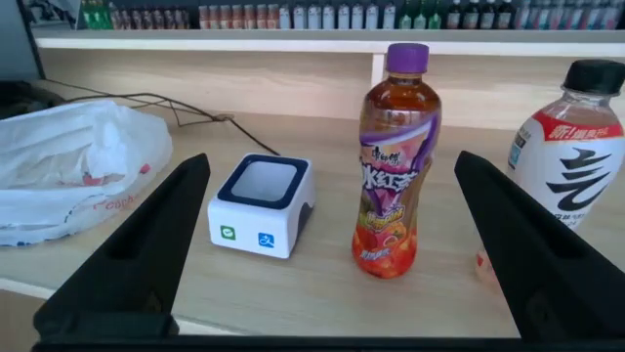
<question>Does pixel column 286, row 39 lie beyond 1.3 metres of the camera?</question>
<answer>Nope</answer>
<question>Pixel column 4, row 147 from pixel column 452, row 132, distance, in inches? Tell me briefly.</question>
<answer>The distance from pixel column 4, row 147 to pixel column 452, row 132 is 29.7 inches.</answer>
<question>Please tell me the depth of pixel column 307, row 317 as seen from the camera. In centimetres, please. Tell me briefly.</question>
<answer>In this image, the depth of pixel column 307, row 317 is roughly 28.7 centimetres.</answer>
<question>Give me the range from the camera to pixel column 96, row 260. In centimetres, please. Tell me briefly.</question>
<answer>Pixel column 96, row 260 has a depth from the camera of 7.2 centimetres.</answer>
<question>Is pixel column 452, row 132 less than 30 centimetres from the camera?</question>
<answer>Nope</answer>
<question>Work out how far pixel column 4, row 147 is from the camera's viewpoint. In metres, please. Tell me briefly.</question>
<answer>The distance between the lens and pixel column 4, row 147 is 0.501 metres.</answer>
